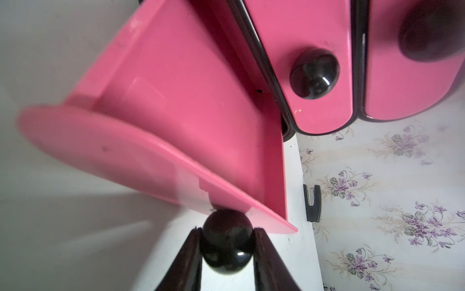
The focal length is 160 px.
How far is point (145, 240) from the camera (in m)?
0.090
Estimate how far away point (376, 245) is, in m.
0.513
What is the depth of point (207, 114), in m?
0.116
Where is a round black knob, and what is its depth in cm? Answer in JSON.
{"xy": [313, 77], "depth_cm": 10.6}
